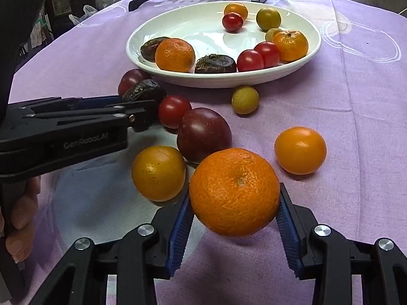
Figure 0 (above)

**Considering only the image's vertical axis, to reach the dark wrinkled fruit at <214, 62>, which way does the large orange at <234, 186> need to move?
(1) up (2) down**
1

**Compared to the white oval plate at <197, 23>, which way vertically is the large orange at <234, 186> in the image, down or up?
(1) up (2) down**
2

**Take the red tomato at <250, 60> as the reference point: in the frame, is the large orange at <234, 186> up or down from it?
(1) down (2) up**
1

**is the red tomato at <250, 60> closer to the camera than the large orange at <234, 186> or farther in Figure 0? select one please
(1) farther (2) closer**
1

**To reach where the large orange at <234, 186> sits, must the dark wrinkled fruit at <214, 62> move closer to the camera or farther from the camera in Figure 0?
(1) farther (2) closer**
2

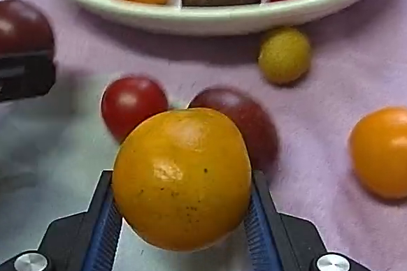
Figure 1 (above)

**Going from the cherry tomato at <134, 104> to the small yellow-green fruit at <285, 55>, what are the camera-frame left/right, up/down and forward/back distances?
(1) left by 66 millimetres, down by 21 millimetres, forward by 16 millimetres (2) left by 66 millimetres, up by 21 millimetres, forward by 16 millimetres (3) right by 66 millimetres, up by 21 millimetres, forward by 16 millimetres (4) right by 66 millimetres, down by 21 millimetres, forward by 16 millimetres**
3

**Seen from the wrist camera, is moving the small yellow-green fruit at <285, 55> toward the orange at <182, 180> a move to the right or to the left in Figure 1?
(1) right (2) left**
2

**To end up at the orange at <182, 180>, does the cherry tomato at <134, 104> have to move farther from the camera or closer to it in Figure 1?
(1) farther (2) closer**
2

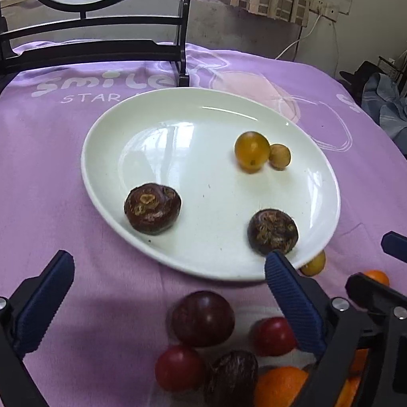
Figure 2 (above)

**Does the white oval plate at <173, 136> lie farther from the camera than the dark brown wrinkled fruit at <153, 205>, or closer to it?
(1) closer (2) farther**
2

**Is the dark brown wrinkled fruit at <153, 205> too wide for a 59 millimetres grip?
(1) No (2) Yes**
1

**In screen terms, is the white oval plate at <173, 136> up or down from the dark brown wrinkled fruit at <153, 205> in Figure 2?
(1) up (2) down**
1

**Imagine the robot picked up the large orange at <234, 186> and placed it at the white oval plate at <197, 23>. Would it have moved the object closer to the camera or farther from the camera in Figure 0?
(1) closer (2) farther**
2

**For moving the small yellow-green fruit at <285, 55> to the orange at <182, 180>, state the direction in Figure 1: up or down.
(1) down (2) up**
1

